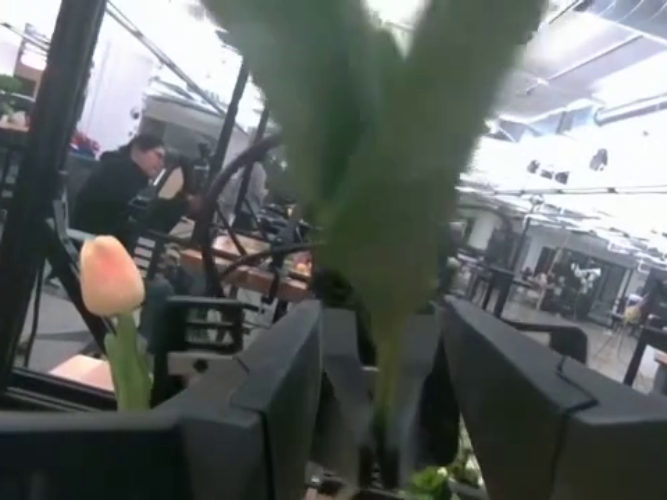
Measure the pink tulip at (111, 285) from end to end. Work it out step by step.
Physical size ~ 4.4 cm
Opposite edges: (99, 236), (118, 313)
Size in the image = sqrt((118 - 99)**2 + (313 - 236)**2) = 79 px
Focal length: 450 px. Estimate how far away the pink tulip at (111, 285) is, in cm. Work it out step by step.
Depth = focal length * physical size / size in the image = 450 * 4.4 / 79 = 25.1 cm
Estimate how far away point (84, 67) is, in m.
0.514
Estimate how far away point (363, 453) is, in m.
0.127
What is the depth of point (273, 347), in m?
0.078
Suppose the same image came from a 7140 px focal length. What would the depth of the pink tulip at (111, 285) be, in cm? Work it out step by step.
Depth = focal length * physical size / size in the image = 7140 * 4.4 / 79 = 397.7 cm
